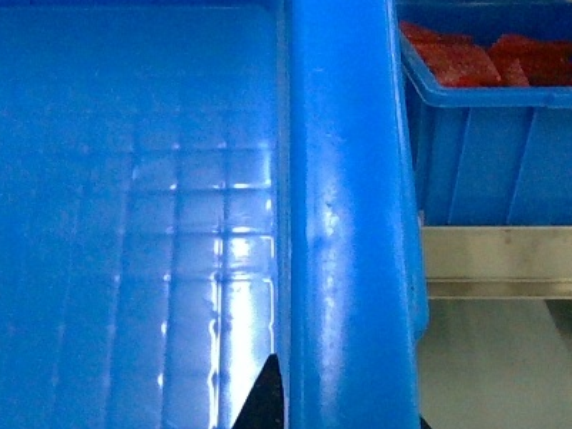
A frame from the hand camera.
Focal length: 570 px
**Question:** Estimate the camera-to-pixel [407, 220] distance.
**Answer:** 8.1 cm.

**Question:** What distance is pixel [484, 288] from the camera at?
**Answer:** 73.0 cm.

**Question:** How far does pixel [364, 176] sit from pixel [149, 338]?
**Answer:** 16.4 cm.

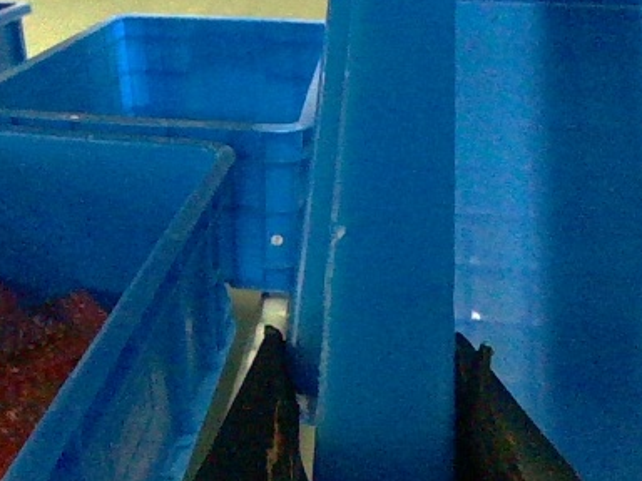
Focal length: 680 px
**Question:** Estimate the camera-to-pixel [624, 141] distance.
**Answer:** 26.9 cm.

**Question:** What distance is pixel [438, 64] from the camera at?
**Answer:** 9.4 cm.

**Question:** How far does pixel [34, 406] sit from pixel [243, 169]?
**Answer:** 23.5 cm.

